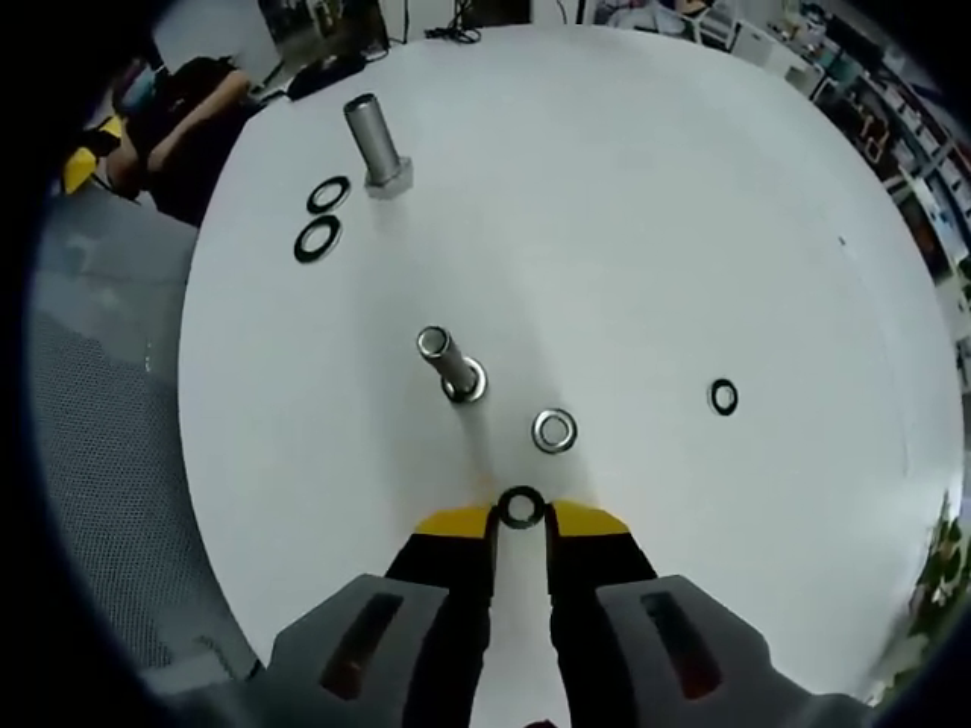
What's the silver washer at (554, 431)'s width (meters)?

0.020 meters

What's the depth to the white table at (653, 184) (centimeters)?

17.2 centimeters

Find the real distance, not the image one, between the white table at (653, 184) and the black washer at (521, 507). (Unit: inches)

8.0 inches

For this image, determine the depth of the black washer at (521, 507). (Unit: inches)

5.0 inches

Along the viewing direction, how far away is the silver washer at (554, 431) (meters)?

0.135 meters

